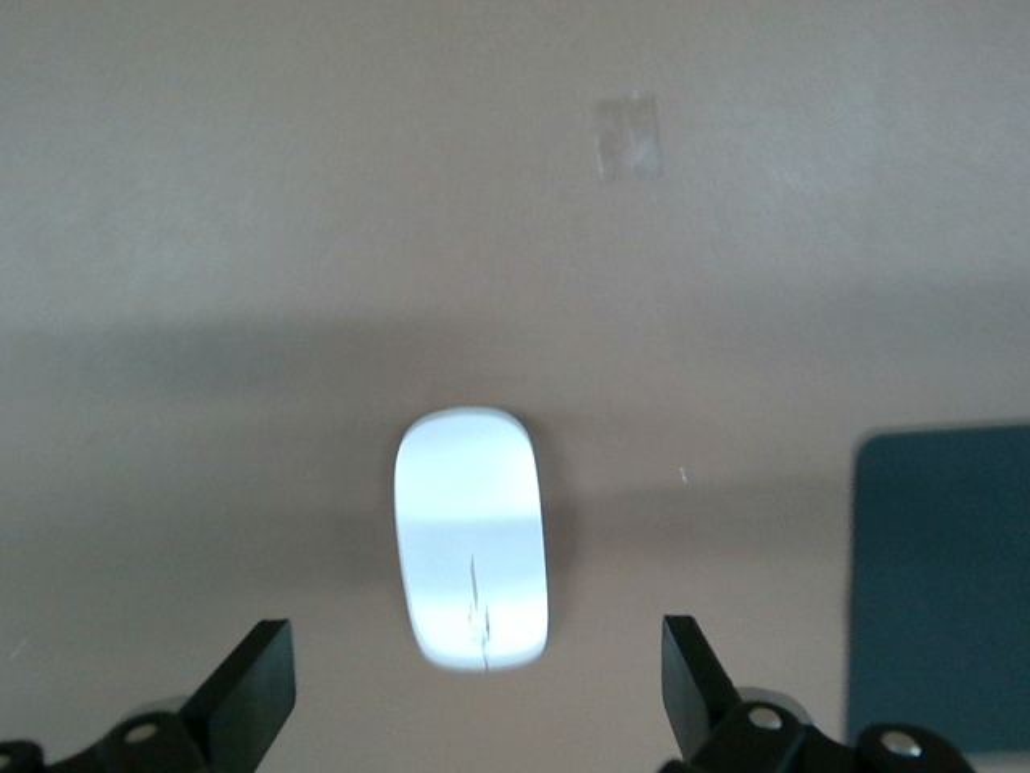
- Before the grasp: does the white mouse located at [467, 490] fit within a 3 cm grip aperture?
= Nope.
